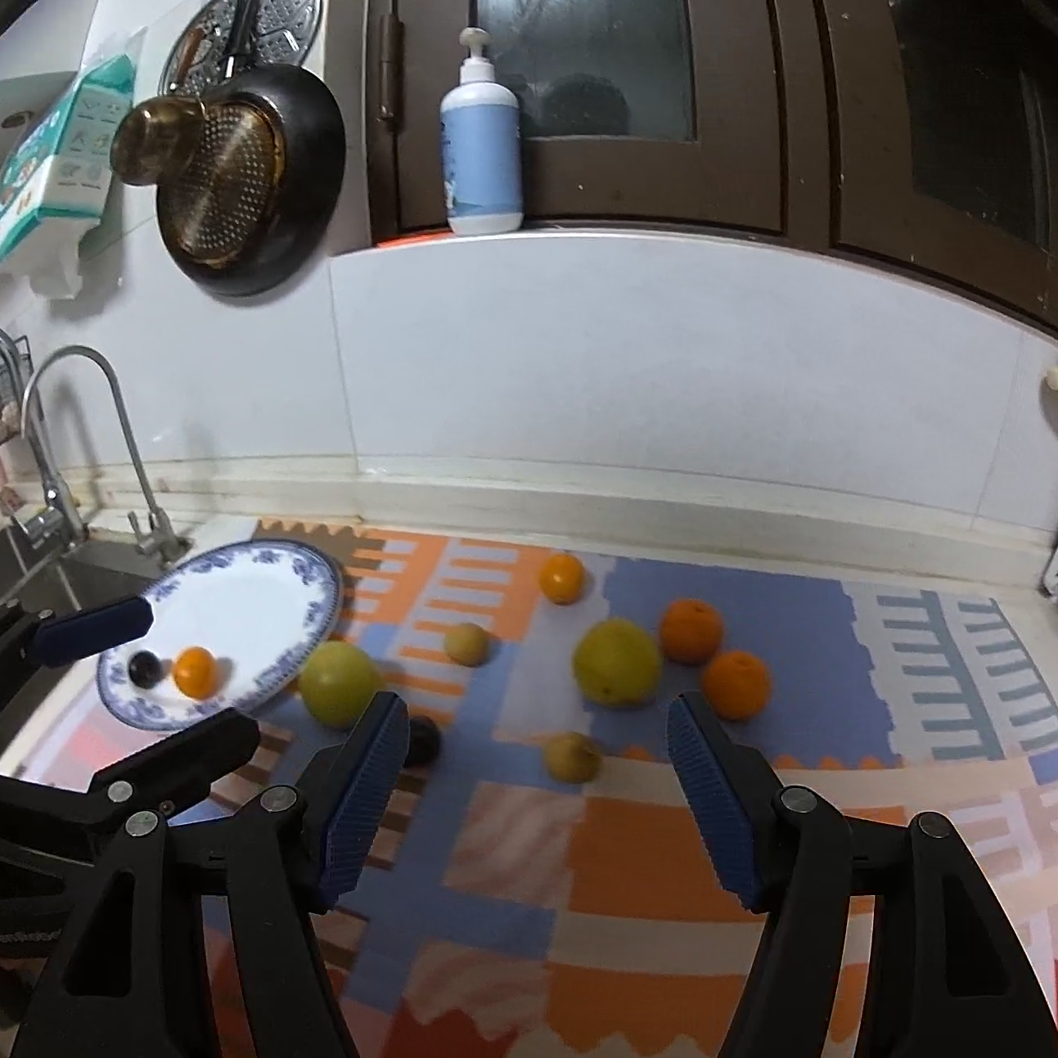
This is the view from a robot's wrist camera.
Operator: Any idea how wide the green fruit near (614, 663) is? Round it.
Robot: Probably around 5 centimetres.
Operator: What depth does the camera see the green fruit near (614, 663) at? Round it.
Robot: That's 26 centimetres.
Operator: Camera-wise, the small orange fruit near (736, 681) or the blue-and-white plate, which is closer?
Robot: That's the small orange fruit.
